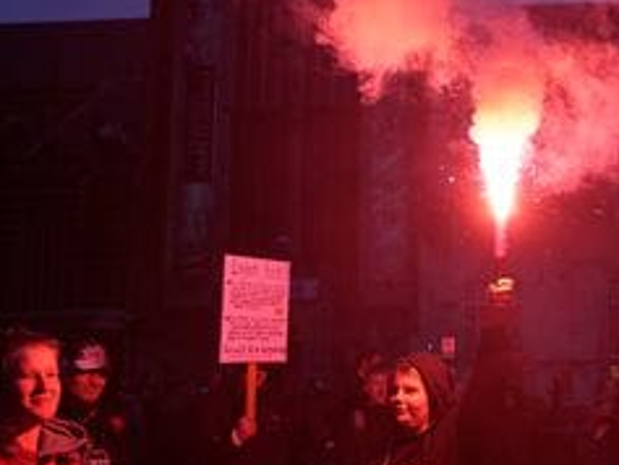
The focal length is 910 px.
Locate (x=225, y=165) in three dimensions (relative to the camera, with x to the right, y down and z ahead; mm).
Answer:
(-3054, -2515, 35305)

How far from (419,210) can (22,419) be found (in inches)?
1153

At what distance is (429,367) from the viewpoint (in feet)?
17.2

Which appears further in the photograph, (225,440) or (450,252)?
(450,252)

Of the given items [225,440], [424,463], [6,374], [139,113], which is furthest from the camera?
[139,113]

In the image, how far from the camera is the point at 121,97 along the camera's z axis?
4725 centimetres

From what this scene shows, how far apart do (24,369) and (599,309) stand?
3194 cm

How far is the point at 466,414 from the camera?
479cm

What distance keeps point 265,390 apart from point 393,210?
965 inches

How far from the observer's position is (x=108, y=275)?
130 feet

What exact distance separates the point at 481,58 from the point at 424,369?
2853 cm

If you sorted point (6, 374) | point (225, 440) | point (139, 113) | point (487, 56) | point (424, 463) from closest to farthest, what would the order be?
point (6, 374) → point (424, 463) → point (225, 440) → point (487, 56) → point (139, 113)

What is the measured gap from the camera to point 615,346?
109 feet

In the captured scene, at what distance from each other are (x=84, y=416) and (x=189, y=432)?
3306mm

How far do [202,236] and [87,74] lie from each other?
23.3 meters

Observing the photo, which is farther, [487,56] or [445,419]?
[487,56]

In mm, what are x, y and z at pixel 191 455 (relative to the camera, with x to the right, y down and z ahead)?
(-1312, 2554, 10742)

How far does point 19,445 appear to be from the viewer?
3.95 m

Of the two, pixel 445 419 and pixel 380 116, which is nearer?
pixel 445 419

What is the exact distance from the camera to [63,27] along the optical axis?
58039mm

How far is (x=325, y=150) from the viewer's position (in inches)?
1357

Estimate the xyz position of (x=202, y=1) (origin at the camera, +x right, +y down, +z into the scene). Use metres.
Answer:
(-4.03, -8.95, 36.40)

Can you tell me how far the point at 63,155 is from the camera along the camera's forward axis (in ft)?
141
